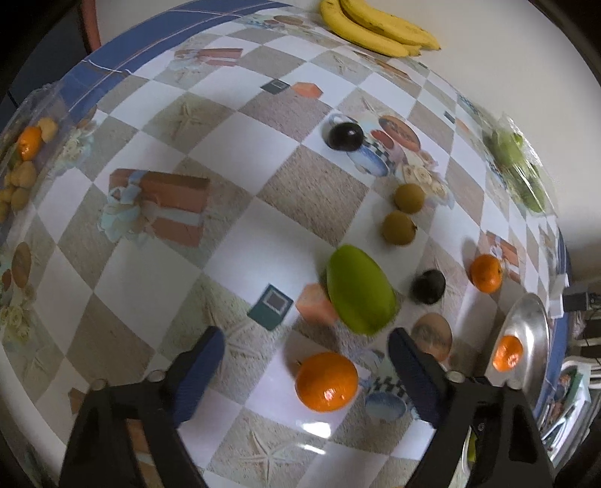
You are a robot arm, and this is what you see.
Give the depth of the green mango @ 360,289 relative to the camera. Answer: 4.8 inches
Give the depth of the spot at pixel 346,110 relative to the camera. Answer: 7.3 inches
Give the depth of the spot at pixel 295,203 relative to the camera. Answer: 6.2 inches
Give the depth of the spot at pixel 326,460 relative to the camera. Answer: 5.0 inches
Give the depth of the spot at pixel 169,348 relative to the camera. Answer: 4.8 inches
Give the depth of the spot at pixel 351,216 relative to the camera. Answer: 6.5 inches
